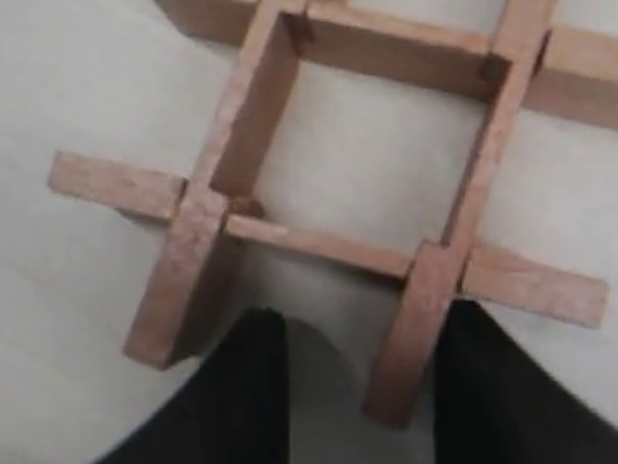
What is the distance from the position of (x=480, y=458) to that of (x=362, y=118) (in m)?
0.062

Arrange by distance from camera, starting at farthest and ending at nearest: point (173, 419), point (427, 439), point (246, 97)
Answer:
1. point (427, 439)
2. point (246, 97)
3. point (173, 419)

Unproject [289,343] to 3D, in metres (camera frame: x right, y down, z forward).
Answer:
(-0.003, 0.018, 0.132)

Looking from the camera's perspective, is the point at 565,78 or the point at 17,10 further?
the point at 17,10

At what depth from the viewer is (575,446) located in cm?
7.8

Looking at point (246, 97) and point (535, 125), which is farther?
point (535, 125)

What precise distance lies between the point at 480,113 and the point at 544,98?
13 millimetres

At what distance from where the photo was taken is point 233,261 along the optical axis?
4.94 inches

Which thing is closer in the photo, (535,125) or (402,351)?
(402,351)

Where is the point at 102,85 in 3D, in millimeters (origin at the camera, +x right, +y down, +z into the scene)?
(-35, -25, 138)

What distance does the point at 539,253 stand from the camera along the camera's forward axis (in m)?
0.131

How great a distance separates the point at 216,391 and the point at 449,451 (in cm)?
3.6

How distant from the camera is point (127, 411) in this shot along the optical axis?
134mm

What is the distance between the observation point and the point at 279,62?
0.120 metres

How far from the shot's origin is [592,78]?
4.23 inches

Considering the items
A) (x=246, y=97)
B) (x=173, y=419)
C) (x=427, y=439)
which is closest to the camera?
(x=173, y=419)

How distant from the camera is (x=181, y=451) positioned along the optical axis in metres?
0.080

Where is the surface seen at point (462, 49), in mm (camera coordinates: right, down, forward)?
(21, -25, 108)

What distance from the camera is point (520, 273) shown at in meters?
0.104

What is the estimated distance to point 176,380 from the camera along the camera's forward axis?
13.4 centimetres

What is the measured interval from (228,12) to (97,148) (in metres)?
0.036

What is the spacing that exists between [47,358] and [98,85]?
0.149ft

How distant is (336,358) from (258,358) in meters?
0.034
